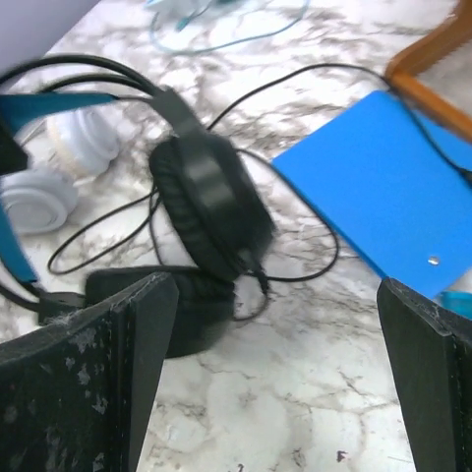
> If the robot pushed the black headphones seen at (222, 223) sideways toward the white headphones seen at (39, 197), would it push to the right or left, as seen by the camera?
Left.
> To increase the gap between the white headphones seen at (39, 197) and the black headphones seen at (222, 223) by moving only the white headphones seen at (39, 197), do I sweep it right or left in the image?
Left.
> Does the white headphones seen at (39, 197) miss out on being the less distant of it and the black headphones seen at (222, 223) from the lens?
Yes.
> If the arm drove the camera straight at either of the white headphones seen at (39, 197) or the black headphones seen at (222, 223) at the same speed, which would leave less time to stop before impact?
The black headphones.
